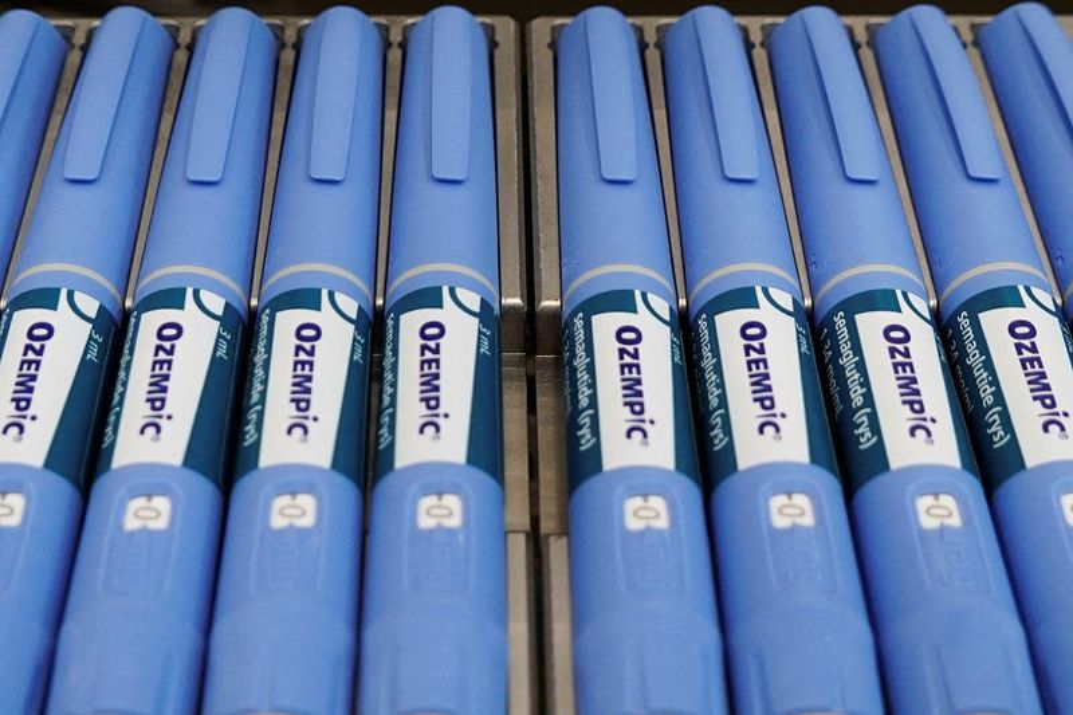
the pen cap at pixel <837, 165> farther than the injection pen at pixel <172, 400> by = 4 cm.
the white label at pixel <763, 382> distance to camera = 24 cm.
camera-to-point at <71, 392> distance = 24 cm.
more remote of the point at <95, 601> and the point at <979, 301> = The point at <979, 301>.
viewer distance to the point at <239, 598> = 22 cm.
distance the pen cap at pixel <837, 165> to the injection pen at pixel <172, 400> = 11 cm.
